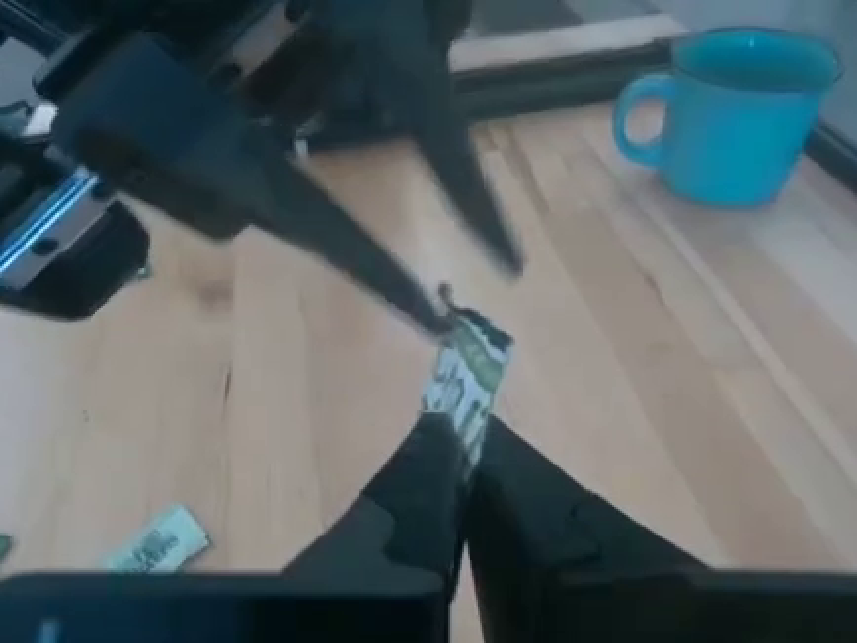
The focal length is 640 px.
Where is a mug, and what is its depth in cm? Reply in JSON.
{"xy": [743, 146], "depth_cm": 45.1}
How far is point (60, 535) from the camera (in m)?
0.336
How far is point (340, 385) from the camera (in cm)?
39.4
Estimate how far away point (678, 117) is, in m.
0.470
